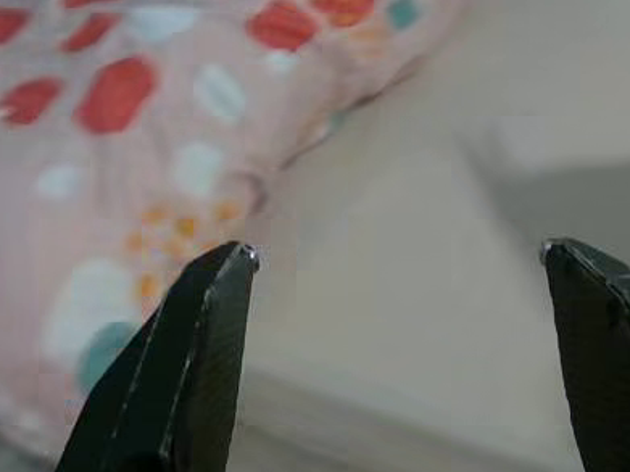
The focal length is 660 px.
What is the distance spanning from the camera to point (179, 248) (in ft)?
1.450

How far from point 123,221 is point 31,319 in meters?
0.079

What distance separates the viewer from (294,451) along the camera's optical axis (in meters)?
0.487

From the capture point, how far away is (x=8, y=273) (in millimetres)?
411

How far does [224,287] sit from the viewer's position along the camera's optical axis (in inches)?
3.76

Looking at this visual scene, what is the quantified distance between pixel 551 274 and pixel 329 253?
0.378m

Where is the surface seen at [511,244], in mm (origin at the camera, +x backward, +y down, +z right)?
(-475, 6, 144)

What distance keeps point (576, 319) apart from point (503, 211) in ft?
1.352

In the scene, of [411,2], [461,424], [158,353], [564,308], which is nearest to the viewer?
[158,353]

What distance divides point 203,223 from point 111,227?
6.0 cm

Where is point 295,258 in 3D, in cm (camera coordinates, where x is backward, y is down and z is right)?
(-48.9, 1.6, -1.4)

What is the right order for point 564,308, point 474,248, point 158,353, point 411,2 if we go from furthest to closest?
point 411,2
point 474,248
point 564,308
point 158,353

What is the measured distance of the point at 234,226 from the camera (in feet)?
1.551

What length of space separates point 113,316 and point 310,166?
21.3cm

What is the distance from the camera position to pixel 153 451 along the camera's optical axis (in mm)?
70

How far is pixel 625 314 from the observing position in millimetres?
82

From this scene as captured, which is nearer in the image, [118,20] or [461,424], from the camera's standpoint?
[461,424]

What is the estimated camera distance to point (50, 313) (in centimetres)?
40.6

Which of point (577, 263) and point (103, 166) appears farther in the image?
point (103, 166)

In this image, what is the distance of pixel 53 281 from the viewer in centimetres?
41.0

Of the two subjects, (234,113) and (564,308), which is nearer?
(564,308)

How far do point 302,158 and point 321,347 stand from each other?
0.186 m

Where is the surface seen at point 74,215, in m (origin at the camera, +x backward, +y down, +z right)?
(-0.424, -0.014, -0.151)
